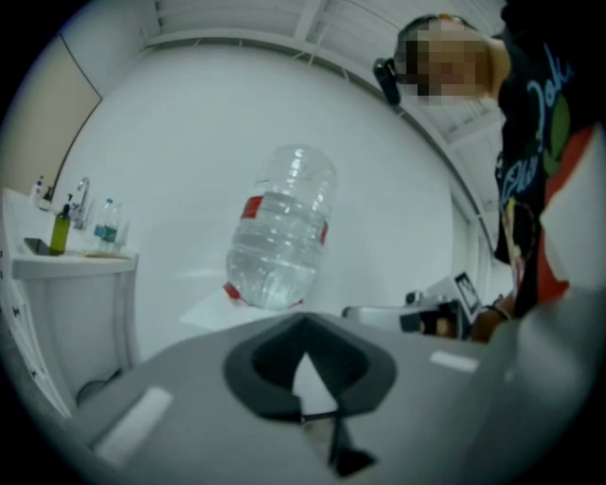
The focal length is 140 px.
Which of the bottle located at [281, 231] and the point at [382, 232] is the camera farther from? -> The point at [382, 232]
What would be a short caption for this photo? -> Large clear water jug in a white room
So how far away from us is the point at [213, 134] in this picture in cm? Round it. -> 53cm
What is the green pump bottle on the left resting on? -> The white sink counter
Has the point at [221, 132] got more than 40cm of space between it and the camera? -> Yes
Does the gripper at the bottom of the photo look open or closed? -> It's hard to tell
